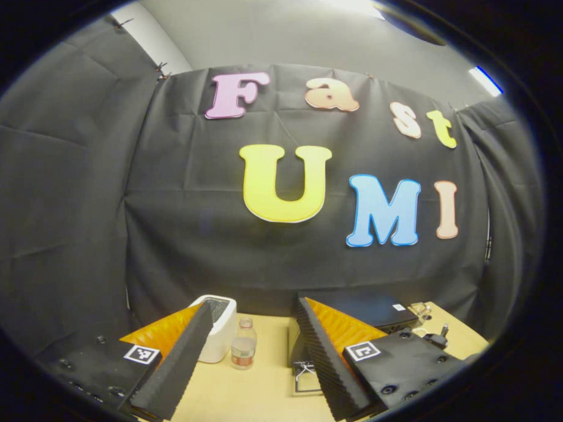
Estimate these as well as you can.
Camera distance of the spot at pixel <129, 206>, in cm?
65.5 cm
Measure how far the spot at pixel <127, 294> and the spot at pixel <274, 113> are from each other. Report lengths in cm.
122.2 cm
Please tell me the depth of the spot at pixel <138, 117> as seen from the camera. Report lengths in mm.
633 mm
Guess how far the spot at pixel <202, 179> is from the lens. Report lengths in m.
0.731 m
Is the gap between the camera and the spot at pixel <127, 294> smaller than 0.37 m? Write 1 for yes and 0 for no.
0
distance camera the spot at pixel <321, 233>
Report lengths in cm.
74.6 cm
